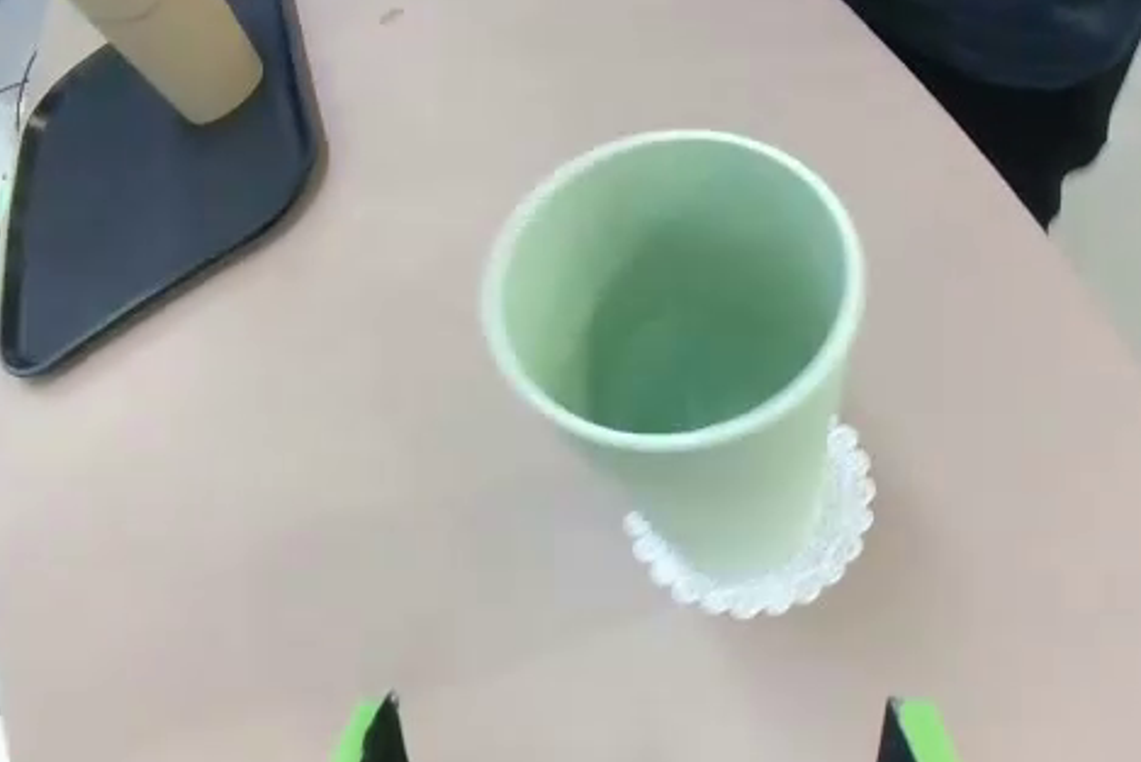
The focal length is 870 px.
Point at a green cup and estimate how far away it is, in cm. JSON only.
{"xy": [672, 307], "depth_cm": 26.7}
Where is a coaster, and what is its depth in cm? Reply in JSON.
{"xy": [845, 519], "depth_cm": 32.9}
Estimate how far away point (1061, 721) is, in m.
0.284
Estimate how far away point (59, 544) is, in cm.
42.5
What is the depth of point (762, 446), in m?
0.190
